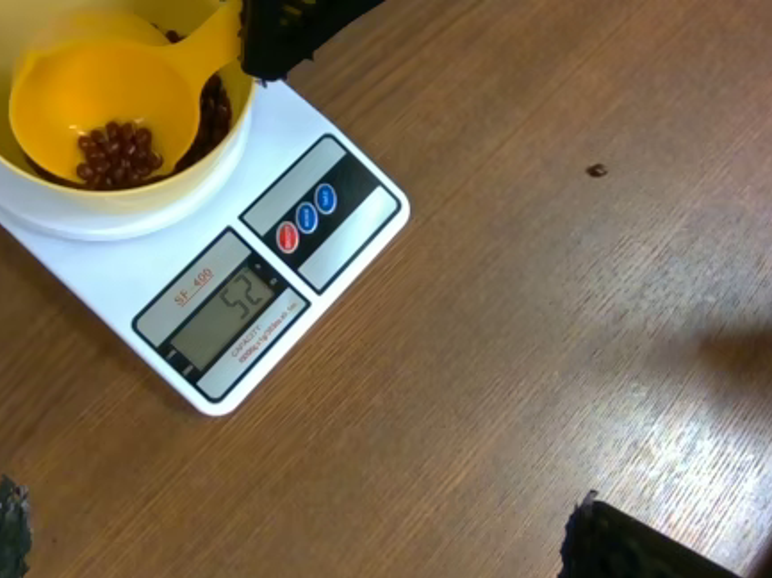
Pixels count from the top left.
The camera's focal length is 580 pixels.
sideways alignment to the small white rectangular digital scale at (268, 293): left 0.018 m
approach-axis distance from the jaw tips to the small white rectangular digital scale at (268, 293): 0.190 m
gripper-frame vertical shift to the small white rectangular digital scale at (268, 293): down 0.040 m
